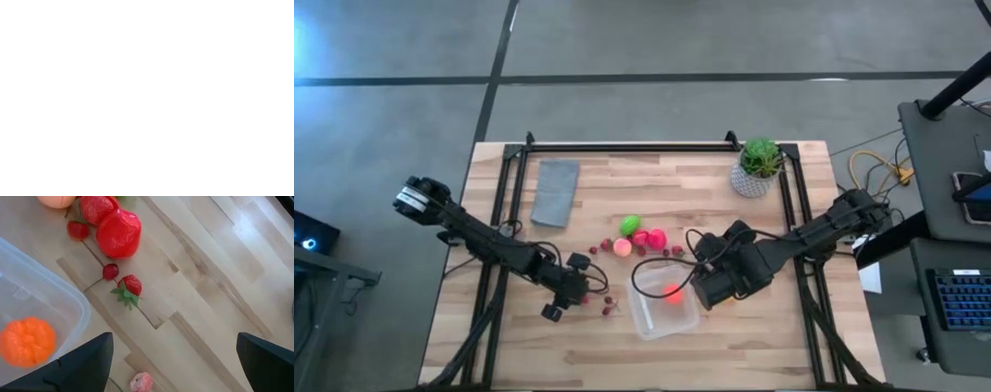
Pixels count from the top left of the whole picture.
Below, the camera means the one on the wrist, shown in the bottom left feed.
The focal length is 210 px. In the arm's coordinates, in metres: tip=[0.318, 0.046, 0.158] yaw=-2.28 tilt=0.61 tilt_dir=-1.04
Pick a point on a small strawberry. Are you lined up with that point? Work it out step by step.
Small strawberry: at (130, 286)
Where the gripper would land if it went straight down: (141, 347)
Error right in the image: about -0.020 m
Error up in the image: about 0.074 m
Image right, in the arm's axes = (cos(yaw), sin(yaw)) = (cos(-2.28), sin(-2.28)) = (-0.651, -0.759)
Image up, in the arm's axes = (-sin(yaw), cos(yaw)) = (0.759, -0.651)
Move = error right * image right + error up * image up = -0.020 * (-0.651, -0.759) + 0.074 * (0.759, -0.651) = (0.069, -0.033) m
Goal = tip + move = (0.318, 0.046) + (0.069, -0.033) = (0.387, 0.013) m
Length of the move = sqrt(0.069^2 + (-0.033)^2) = 0.076 m
Lined up (within 0.02 m)? 0.076 >= 0.02, so no
